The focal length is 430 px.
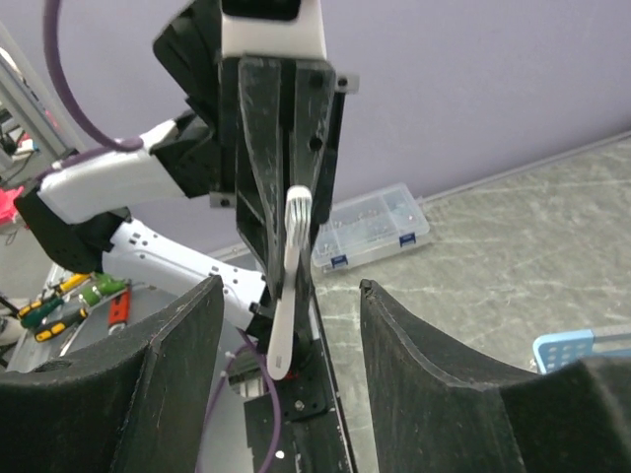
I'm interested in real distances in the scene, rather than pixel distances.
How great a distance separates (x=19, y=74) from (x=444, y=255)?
0.701 meters

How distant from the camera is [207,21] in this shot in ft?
0.906

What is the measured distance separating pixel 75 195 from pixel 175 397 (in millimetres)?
409

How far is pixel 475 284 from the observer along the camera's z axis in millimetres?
650

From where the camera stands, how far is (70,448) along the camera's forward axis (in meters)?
0.056

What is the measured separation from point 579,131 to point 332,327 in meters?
0.621

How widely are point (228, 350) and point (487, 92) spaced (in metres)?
0.618

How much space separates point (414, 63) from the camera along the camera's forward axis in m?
0.689

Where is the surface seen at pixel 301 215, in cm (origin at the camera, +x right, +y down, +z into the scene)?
(-0.7, -1.0, 20.4)

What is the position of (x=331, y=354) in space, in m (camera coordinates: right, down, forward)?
(0.023, 0.172, 0.627)

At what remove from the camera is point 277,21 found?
0.227 metres

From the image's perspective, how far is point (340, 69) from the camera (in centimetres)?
67.3

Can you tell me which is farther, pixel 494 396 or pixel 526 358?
pixel 526 358

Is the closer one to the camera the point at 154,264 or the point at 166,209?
the point at 154,264

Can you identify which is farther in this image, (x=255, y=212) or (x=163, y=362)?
(x=255, y=212)

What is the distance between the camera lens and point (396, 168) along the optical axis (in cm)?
81.4

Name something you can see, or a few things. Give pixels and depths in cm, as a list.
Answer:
- brush (287,276): 20.5 cm

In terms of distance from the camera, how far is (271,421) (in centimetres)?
56.8
